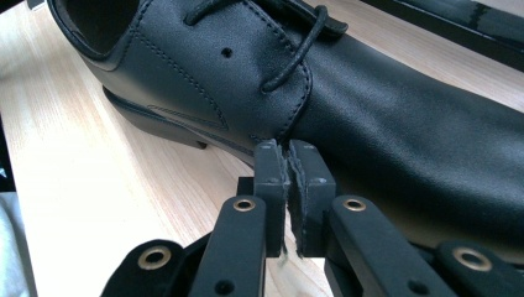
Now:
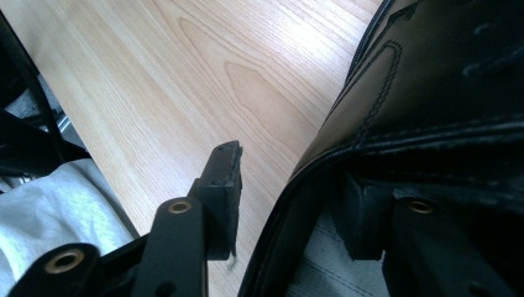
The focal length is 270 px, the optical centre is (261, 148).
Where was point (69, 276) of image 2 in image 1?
on the gripper
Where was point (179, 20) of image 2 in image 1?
hidden
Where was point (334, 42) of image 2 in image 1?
hidden
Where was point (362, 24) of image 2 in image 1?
hidden
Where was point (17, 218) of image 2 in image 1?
out of view
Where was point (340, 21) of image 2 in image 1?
hidden
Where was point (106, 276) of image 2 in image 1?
on the gripper
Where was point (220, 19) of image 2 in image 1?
hidden
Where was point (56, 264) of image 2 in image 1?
on the gripper
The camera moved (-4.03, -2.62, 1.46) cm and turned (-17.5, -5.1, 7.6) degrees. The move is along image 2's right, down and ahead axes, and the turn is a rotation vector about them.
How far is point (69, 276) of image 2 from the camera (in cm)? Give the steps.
In image 1: it moves with the camera, so can't triangulate
Estimated depth: about 5.1 cm
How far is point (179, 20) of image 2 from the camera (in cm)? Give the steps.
In image 1: hidden, so can't triangulate
Estimated depth: about 20.5 cm
